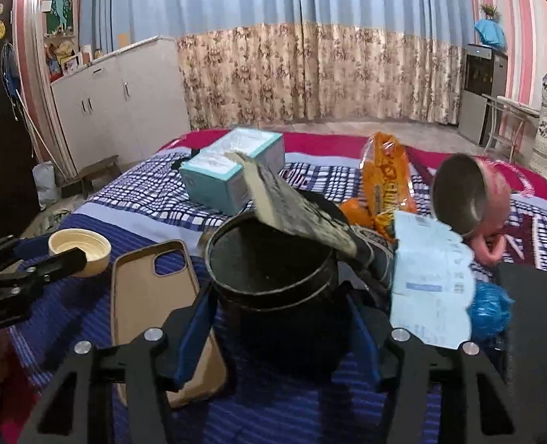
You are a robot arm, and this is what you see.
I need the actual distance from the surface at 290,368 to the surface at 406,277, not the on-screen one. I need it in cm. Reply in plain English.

The surface at 290,368 and the surface at 406,277 are 8.6 centimeters apart.

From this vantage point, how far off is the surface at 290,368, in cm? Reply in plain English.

The range from the camera to the surface at 290,368 is 13.1 centimeters.

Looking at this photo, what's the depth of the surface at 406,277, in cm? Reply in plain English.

The surface at 406,277 has a depth from the camera of 13.2 centimeters.

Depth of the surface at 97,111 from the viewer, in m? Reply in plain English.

Looking through the camera, the surface at 97,111 is about 1.361 meters away.

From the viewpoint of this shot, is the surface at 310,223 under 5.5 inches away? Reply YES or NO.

YES

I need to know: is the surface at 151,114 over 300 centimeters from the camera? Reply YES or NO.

NO

